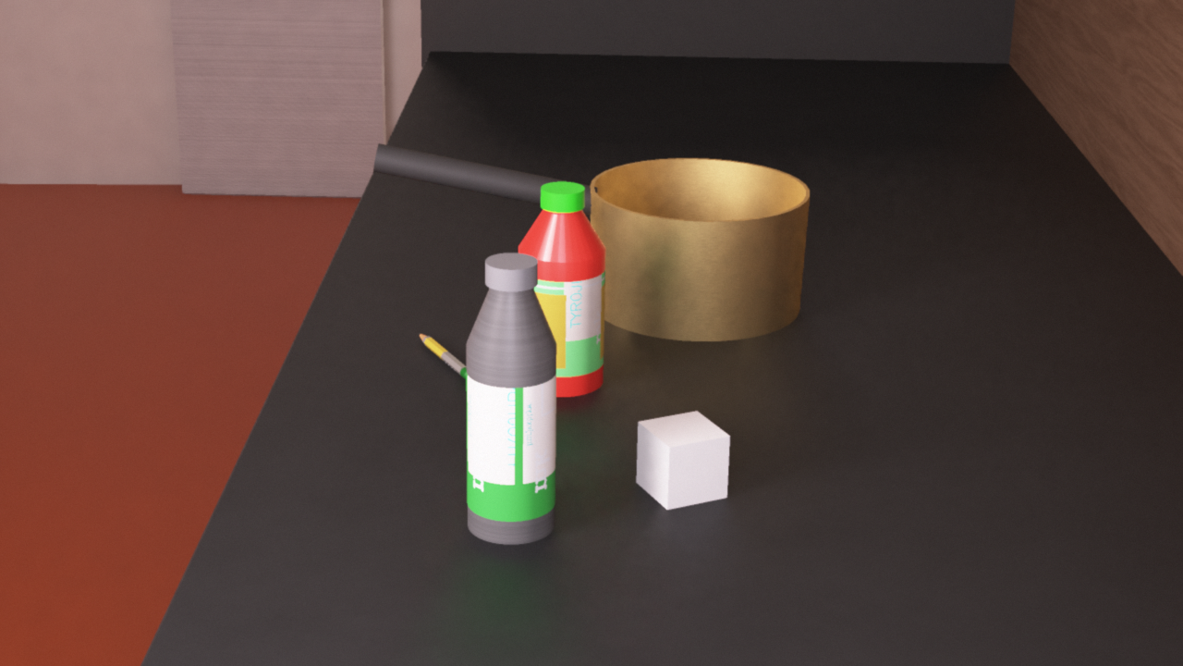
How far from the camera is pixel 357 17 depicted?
380.3 centimetres

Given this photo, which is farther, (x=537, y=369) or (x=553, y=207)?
(x=553, y=207)

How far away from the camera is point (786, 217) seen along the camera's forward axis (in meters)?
1.396

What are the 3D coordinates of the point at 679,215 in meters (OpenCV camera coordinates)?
(0.073, -0.096, 1.540)

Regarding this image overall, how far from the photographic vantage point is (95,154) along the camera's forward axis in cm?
398.5

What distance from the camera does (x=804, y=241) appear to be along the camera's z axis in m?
1.441

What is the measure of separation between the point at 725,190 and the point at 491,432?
1.693 feet

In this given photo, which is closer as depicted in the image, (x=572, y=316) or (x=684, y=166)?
(x=572, y=316)

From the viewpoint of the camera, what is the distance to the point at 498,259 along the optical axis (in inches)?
41.86

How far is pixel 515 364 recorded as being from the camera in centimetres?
105.6

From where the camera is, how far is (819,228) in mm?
1668

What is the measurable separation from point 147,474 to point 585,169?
111.7 cm

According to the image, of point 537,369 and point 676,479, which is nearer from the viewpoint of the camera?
point 537,369

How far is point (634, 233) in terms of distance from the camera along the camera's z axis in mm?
1392

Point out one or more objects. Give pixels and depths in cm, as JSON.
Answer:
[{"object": "bottle", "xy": [511, 408], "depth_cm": 106.5}]

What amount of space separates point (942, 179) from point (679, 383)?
1.945 ft

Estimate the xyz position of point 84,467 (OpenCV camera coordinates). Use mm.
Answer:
(-731, 194, 2699)

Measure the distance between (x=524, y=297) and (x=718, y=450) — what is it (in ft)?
0.561
